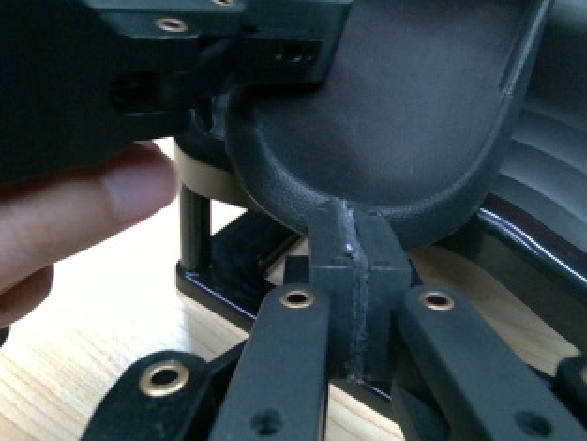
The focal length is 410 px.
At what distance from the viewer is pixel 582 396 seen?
0.062 m

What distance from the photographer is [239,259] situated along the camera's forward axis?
248mm

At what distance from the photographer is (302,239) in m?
0.289

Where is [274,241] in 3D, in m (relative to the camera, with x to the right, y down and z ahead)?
(-0.012, 0.013, 0.266)

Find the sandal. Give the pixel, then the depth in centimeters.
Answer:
(400, 109), 13.9 centimeters

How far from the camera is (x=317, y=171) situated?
0.433ft

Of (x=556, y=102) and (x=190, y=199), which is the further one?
(x=190, y=199)

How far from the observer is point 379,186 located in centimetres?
12.9

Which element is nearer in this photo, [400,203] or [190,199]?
[400,203]

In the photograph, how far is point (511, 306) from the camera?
0.855ft

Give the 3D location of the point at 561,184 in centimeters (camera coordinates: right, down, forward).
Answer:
(10.2, -1.4, 15.1)

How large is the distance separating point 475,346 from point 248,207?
10.4 cm

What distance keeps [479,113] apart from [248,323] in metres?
0.152

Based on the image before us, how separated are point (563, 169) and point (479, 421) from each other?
0.443ft

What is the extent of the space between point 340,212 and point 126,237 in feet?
0.637

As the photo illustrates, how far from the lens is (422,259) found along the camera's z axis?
0.287 metres

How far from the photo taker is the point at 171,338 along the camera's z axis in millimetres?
215

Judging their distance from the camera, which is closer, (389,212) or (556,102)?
(389,212)
